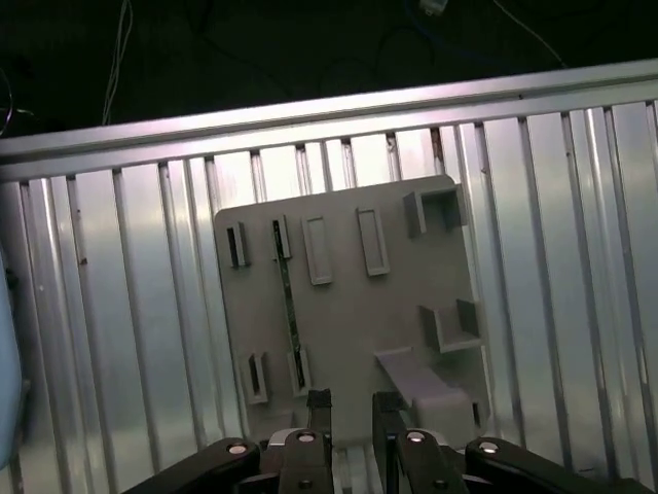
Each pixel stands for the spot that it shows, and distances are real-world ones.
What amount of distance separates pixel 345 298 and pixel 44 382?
0.267 metres

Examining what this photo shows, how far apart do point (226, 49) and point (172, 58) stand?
0.526 feet

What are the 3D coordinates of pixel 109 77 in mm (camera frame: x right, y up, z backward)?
(-639, 507, -1172)

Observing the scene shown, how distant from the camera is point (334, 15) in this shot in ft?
3.892

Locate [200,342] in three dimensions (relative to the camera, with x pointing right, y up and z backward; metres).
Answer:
(-0.110, -0.078, -0.350)

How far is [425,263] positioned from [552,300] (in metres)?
0.121

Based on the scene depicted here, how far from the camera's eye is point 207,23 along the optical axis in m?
1.175

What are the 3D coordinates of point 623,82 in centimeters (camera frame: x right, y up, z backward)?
(26.4, 15.2, -36.0)

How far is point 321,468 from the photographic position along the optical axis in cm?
9.4

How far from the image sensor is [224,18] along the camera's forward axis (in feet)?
3.859

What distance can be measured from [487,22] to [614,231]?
111.0 centimetres

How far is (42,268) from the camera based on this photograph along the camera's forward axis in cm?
34.6

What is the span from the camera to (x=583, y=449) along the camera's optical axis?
356 millimetres

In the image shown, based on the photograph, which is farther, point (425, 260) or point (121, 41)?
point (121, 41)

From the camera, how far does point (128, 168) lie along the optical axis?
1.142ft

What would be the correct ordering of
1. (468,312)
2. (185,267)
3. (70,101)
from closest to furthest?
(468,312), (185,267), (70,101)

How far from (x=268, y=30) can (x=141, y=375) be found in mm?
1123

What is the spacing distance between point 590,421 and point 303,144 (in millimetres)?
352

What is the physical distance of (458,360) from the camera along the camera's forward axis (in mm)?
347

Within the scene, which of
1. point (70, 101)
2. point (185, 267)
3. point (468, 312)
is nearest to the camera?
point (468, 312)

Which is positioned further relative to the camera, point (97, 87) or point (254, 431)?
point (97, 87)

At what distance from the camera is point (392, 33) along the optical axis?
1196 mm
